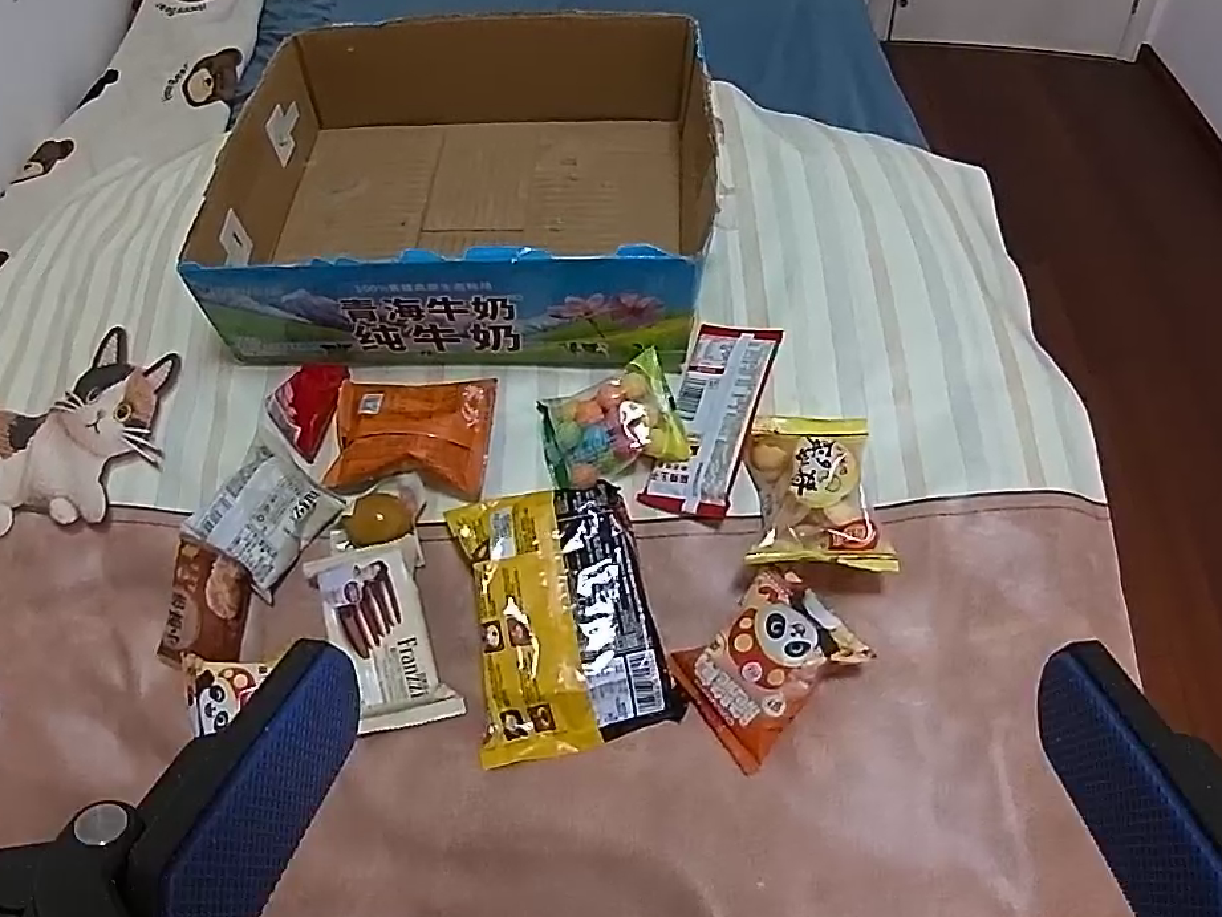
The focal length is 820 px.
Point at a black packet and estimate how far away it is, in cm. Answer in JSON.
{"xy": [617, 597], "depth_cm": 48.2}
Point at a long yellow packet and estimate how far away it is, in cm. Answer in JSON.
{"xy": [523, 625], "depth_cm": 46.7}
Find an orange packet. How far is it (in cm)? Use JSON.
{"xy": [419, 431], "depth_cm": 52.9}
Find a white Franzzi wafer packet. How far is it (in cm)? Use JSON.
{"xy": [390, 640], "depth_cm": 46.9}
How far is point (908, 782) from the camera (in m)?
0.427
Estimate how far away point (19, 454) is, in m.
0.491
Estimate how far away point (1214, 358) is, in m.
1.558
